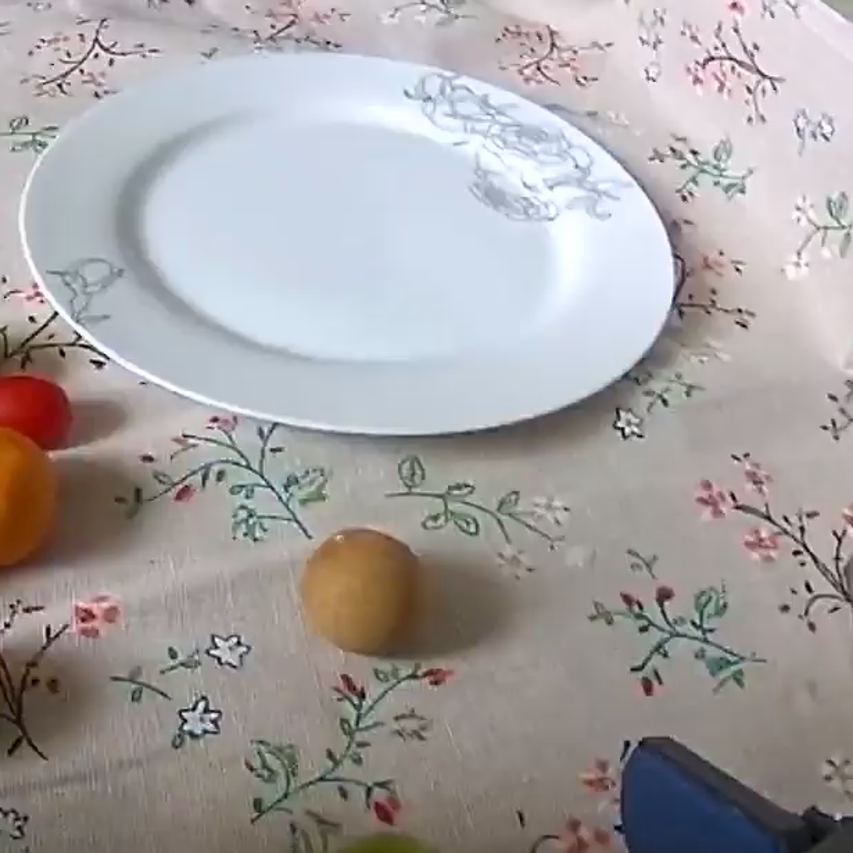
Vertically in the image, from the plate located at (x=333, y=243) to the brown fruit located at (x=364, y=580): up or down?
down
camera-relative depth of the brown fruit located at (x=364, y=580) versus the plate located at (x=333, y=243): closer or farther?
closer
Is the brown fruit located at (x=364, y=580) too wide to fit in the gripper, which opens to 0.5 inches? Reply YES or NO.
YES
